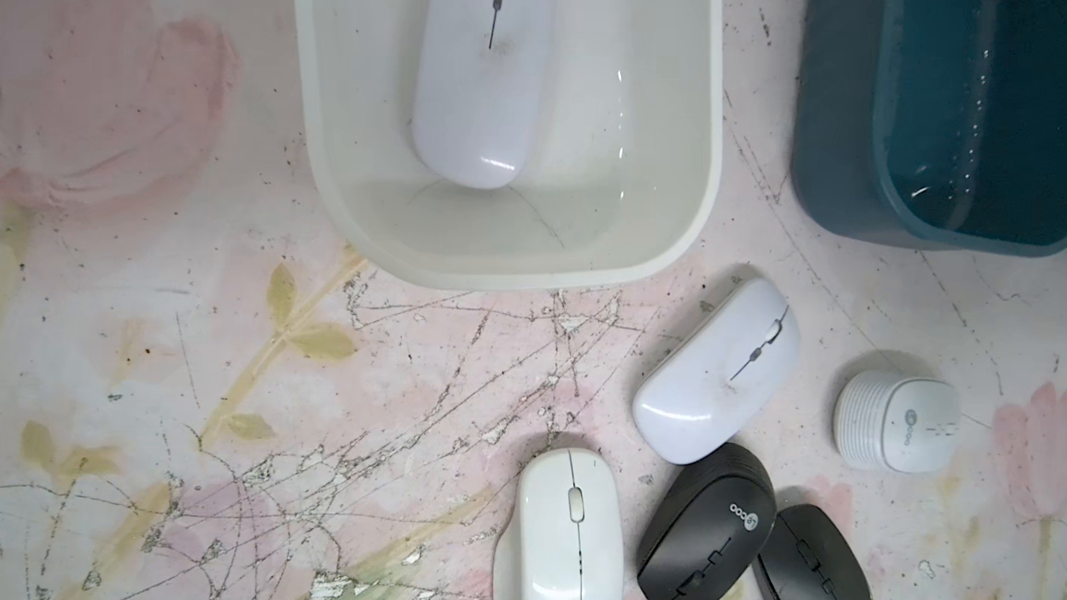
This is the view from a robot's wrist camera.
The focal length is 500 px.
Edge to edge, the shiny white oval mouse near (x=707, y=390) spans 5.6 cm.
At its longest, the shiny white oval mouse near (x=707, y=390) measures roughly 10.7 cm.
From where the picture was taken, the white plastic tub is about 26.4 cm away.
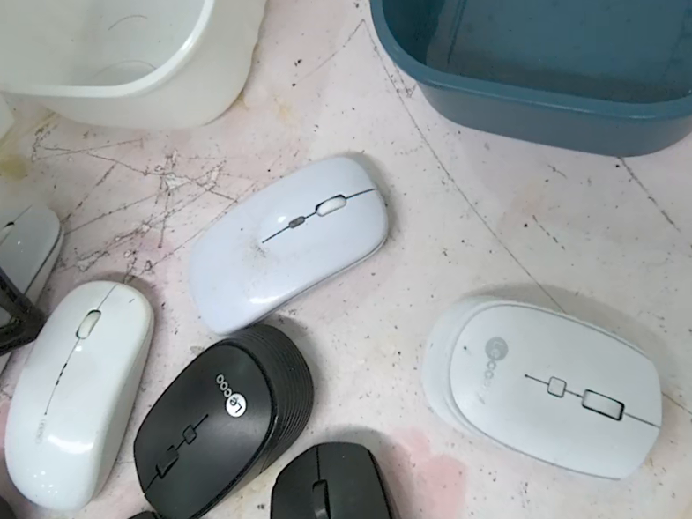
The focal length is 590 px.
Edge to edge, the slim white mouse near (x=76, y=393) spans 5.8 cm.
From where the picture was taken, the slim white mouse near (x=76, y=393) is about 29.6 cm away.
